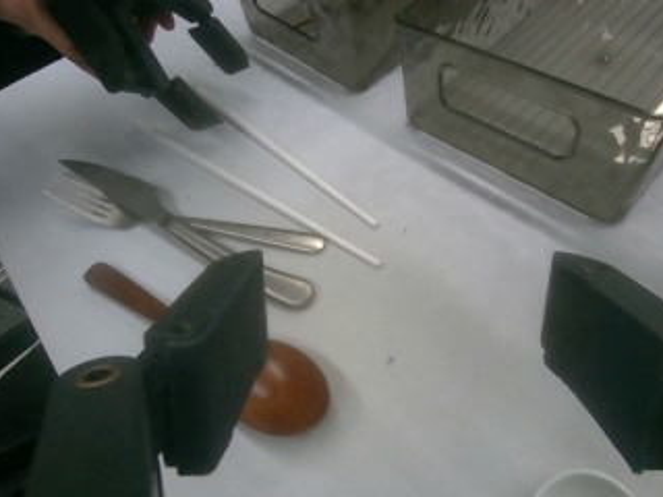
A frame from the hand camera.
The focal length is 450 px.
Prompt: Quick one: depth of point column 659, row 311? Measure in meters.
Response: I'd say 0.070 meters.

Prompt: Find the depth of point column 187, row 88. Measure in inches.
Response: About 11.7 inches.

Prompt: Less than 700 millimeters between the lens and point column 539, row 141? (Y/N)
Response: Y.

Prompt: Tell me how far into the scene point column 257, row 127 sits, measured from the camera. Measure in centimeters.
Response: The camera is 34.0 centimeters from point column 257, row 127.

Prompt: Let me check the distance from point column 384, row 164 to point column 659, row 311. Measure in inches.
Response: Around 9.2 inches, point to point.

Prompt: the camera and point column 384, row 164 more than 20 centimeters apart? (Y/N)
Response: Y.

